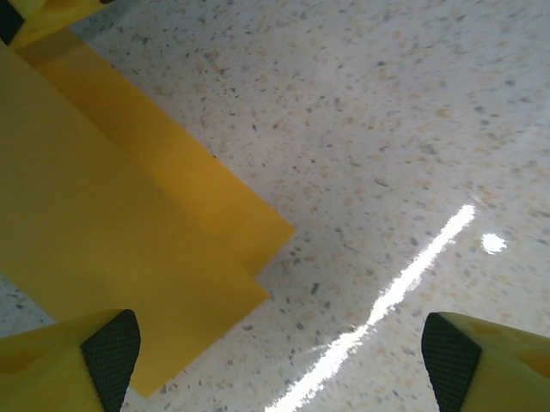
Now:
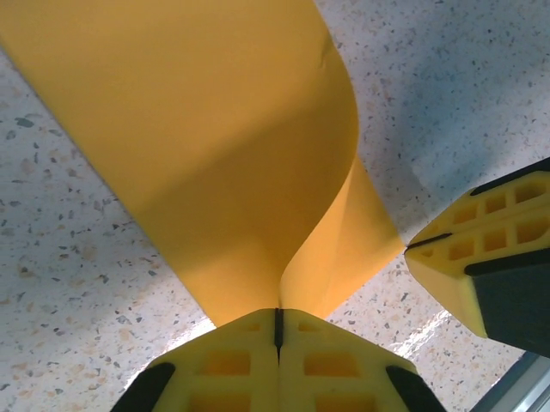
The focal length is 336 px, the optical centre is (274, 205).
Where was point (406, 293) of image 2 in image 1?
[316, 284]
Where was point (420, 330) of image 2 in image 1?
[354, 328]
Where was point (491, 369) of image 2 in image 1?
hidden
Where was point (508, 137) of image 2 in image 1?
[422, 54]
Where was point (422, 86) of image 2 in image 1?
[263, 41]
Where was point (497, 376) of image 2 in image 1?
hidden
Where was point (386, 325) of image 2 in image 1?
[297, 326]
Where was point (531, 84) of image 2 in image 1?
out of view
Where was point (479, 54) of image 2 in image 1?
out of view
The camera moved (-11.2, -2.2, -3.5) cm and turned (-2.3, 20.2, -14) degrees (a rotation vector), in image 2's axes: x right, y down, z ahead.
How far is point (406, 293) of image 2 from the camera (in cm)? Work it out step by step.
In image 1: (316, 284)
Lens distortion: small
With the camera's turn undone = (316, 284) rotated by (2.3, -20.2, 14) degrees = (178, 265)
Parallax in x = 178 - 406 = -228 px
Pixels from centre = 178 - 274 = -96 px
Depth = (focal length × move right - pixels from centre × move ahead) / parallax = (336 × (-11.2) - (-96) × (-3.5)) / (-228) = (-3763.2 - 336) / (-228) = -4099.2 / (-228) = 18.0 cm
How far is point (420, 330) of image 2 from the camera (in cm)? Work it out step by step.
In image 1: (354, 328)
Lens distortion: small
With the camera's turn undone = (354, 328) rotated by (2.3, -20.2, 14) degrees = (205, 313)
Parallax in x = 205 - 420 = -215 px
Pixels from centre = 205 - 274 = -69 px
Depth = (focal length × move right - pixels from centre × move ahead) / parallax = (336 × (-11.2) - (-69) × (-3.5)) / (-215) = (-3763.2 - 241.5) / (-215) = -4004.7 / (-215) = 18.6 cm
